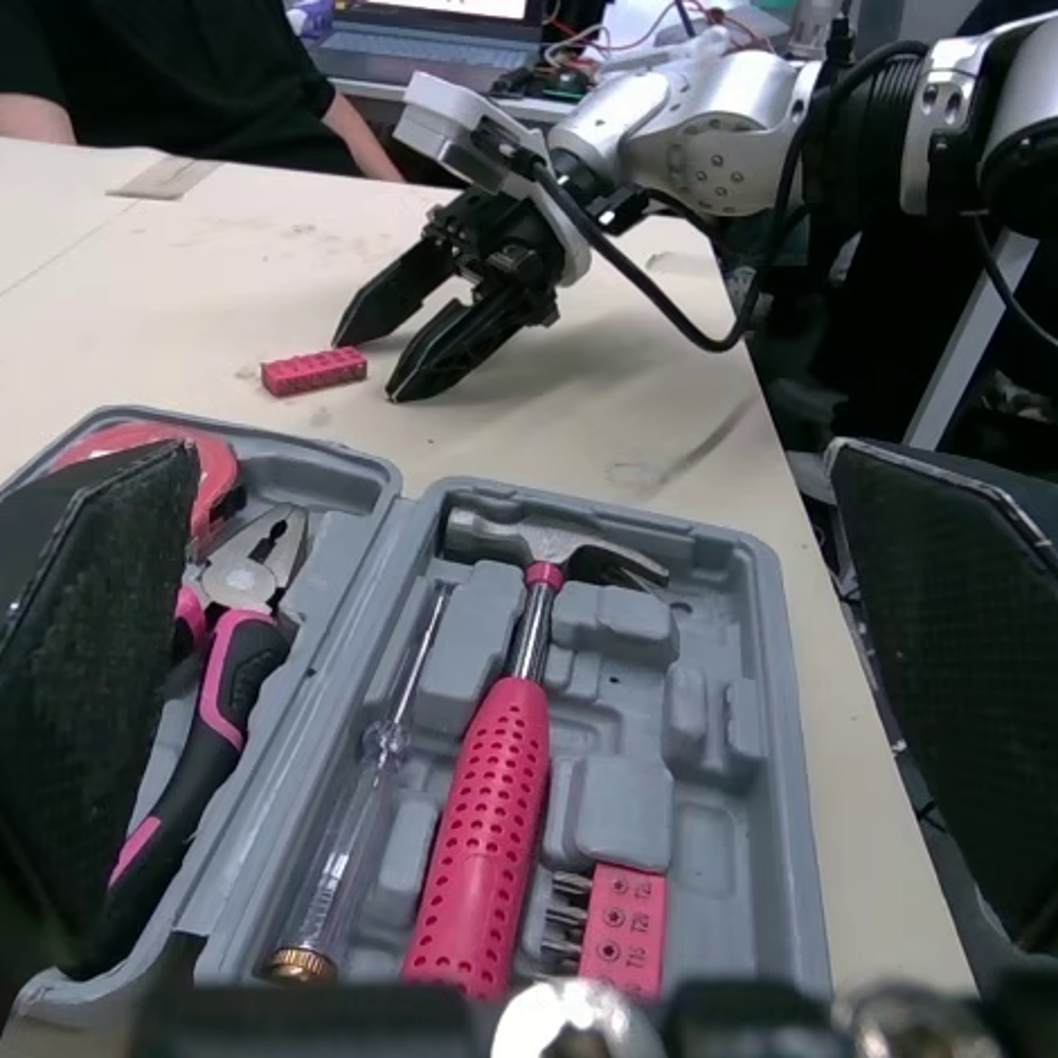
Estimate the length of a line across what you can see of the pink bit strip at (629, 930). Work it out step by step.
Physical span ≈ 1.6 cm
Edges: (587, 923), (665, 936)
Apparent span = √((665 - 587)² + (936 - 923)²) = 79 px
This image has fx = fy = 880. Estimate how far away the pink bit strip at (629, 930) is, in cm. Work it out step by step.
Depth = focal length · physical span / apparent span = 880 · 1.6 / 79 = 17.8 cm
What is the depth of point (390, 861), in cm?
19.3
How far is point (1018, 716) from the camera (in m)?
0.067
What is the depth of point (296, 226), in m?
0.562
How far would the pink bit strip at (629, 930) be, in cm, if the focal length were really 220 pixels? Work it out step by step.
Depth = focal length · physical span / apparent span = 220 · 1.6 / 79 = 4.5 cm
